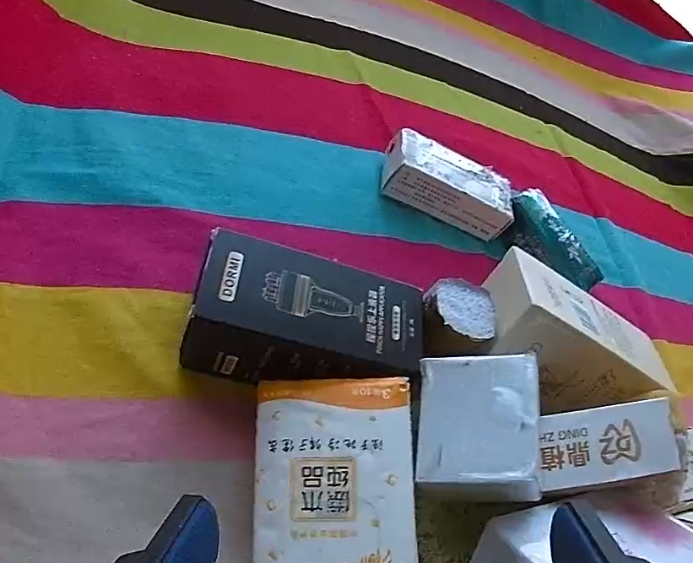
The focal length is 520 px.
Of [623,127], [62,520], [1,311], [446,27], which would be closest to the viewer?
[62,520]

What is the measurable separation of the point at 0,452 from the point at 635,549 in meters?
0.220

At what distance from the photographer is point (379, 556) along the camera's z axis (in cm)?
13.6

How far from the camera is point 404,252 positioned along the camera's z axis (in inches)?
10.29

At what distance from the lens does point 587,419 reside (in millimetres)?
175

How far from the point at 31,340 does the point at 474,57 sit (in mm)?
428

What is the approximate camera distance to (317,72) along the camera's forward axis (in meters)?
0.322

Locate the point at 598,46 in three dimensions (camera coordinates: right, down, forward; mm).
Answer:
(319, -323, 581)

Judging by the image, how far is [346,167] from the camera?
0.916ft

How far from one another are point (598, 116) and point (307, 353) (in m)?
0.496

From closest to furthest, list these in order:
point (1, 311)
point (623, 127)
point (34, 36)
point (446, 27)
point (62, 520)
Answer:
point (62, 520) < point (1, 311) < point (34, 36) < point (446, 27) < point (623, 127)

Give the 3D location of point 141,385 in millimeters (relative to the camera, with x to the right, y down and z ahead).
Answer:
(-74, 35, 174)

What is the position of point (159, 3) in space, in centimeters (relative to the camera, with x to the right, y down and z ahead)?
(-12.3, -18.7, 29.4)

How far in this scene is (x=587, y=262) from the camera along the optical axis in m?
0.281

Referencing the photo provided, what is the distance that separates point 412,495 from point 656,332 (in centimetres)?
27.5

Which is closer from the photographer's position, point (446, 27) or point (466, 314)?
point (466, 314)

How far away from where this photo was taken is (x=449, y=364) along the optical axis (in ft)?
0.564

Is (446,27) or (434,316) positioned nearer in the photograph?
(434,316)

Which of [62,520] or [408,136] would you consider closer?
[62,520]

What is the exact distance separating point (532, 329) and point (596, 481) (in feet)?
0.206

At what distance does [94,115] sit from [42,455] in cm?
16.5

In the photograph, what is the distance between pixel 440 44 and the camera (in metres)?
0.428

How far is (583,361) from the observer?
19.3 centimetres
